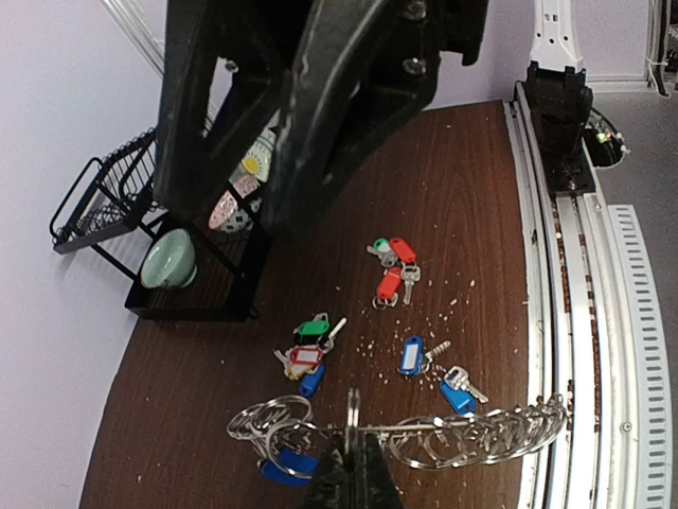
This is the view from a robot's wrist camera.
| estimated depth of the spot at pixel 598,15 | 0.409 metres |
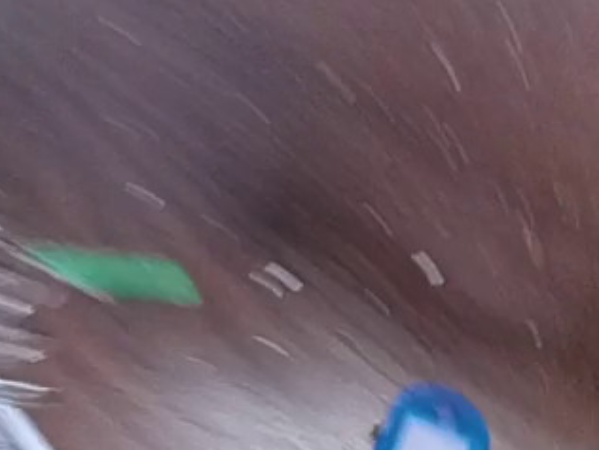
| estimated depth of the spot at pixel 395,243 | 0.221 metres |
